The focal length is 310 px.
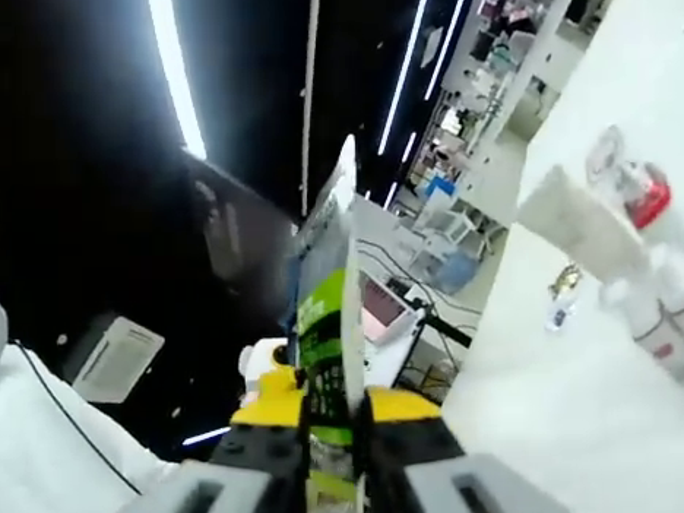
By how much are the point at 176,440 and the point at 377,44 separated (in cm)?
675.0

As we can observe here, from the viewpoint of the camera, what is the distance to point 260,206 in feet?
1.919

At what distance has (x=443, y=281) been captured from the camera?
3.620m

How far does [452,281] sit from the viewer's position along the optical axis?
353.9cm

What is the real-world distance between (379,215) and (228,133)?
2630 mm

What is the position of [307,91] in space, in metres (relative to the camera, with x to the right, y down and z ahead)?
(-0.352, -1.725, 2.860)

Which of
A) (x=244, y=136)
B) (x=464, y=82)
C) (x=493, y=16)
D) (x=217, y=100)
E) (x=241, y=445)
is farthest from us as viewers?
(x=464, y=82)

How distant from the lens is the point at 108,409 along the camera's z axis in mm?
2525

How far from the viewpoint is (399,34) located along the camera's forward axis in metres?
3.590

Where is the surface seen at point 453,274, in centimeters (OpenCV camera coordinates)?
(133.4, 21.0, 349.3)

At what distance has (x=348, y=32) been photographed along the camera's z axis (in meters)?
2.886

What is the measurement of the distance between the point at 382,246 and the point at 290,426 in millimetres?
4464

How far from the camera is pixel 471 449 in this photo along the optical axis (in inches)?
13.72

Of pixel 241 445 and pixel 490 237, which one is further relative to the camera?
pixel 490 237

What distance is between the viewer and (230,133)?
252.6 cm

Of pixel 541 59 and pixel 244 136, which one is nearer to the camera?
pixel 541 59

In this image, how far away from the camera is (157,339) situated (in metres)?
2.591

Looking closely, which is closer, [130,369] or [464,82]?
[130,369]

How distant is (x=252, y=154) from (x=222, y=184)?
259.7 cm

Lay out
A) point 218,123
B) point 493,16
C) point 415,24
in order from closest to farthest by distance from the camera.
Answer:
point 218,123, point 493,16, point 415,24

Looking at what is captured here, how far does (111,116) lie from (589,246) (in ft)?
7.249

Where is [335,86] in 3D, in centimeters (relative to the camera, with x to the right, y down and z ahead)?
(-7.4, -211.8, 341.8)

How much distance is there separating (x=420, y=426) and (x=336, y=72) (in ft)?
12.796
